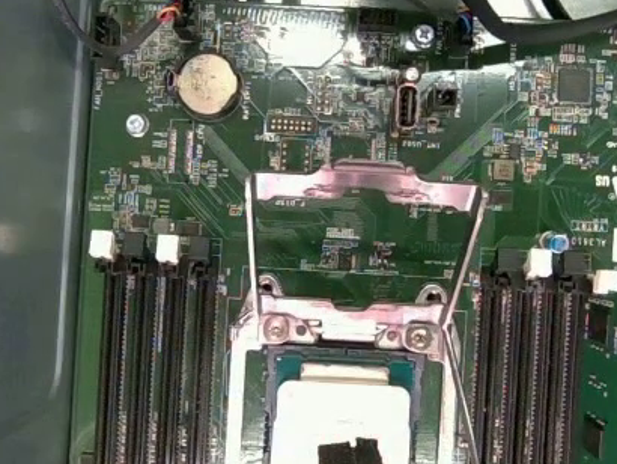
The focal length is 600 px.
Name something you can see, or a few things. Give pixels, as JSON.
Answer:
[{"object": "load plate", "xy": [364, 195]}]

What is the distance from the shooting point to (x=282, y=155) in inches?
7.90

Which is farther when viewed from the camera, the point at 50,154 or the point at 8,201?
the point at 50,154

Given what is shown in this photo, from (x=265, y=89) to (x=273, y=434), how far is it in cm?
11.3

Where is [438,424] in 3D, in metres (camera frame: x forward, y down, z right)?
(0.198, 0.063, 0.043)

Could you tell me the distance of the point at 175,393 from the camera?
19.7 centimetres

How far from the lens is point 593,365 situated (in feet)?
0.604

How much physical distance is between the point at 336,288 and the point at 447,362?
0.145 ft

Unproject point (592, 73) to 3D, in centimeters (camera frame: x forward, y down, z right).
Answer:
(19.8, -5.4, 9.6)

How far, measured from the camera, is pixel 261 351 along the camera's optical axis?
0.654 feet

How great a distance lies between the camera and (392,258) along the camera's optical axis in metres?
0.200

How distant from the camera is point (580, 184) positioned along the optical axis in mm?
199

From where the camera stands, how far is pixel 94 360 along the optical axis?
0.200 m

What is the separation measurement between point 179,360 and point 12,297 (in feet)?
0.187

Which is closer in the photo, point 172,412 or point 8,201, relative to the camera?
point 8,201

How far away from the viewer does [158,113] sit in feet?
0.660

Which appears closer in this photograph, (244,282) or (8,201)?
(8,201)
